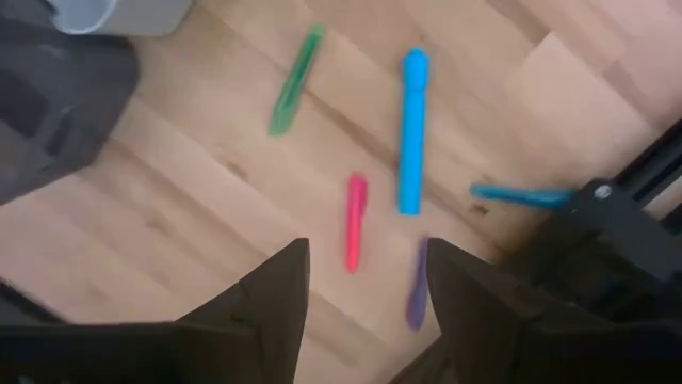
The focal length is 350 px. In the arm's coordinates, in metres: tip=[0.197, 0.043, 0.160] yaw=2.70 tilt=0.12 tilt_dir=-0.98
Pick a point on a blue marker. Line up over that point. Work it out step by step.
Blue marker: at (416, 64)
Spot straight below the gripper: (376, 153)
Error right in the picture ≈ 0.026 m
Error up in the picture ≈ 0.067 m
Picture right, in the arm's axes = (cos(yaw), sin(yaw)) = (cos(2.70), sin(2.70)) = (-0.904, 0.427)
Picture up, in the arm's axes = (-sin(yaw), cos(yaw)) = (-0.427, -0.904)
Move = error right × picture right + error up × picture up = 0.026 × (-0.904, 0.427) + 0.067 × (-0.427, -0.904) = (-0.052, -0.049) m
Target = tip + move = (0.197, 0.043) + (-0.052, -0.049) = (0.145, -0.006) m
Length of the move = √((-0.052)² + (-0.049)²) = 0.071 m
Lined up already (within 0.02 m)? 0.071 ≥ 0.02, so no
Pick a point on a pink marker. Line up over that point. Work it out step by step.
Pink marker: at (356, 182)
Spot straight below the gripper: (376, 153)
Error right in the picture ≈ -0.015 m
Error up in the picture ≈ -0.024 m
Picture right, in the arm's axes = (cos(yaw), sin(yaw)) = (cos(2.70), sin(2.70)) = (-0.904, 0.427)
Picture up, in the arm's axes = (-sin(yaw), cos(yaw)) = (-0.427, -0.904)
Move = error right × picture right + error up × picture up = -0.015 × (-0.904, 0.427) + (-0.024) × (-0.427, -0.904) = (0.024, 0.015) m
Target = tip + move = (0.197, 0.043) + (0.024, 0.015) = (0.221, 0.058) m
Length of the move = √(0.024² + 0.015²) = 0.028 m
Lined up already (within 0.02 m)? 0.028 ≥ 0.02, so no
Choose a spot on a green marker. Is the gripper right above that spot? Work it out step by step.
Green marker: at (292, 89)
Spot straight below the gripper: (376, 153)
Error right in the picture ≈ -0.065 m
Error up in the picture ≈ 0.049 m
Picture right, in the arm's axes = (cos(yaw), sin(yaw)) = (cos(2.70), sin(2.70)) = (-0.904, 0.427)
Picture up, in the arm's axes = (-sin(yaw), cos(yaw)) = (-0.427, -0.904)
Move = error right × picture right + error up × picture up = -0.065 × (-0.904, 0.427) + 0.049 × (-0.427, -0.904) = (0.038, -0.072) m
Target = tip + move = (0.197, 0.043) + (0.038, -0.072) = (0.235, -0.029) m
Length of the move = √(0.038² + (-0.072)²) = 0.081 m
Lined up (within 0.02 m)? 0.081 ≥ 0.02, so no
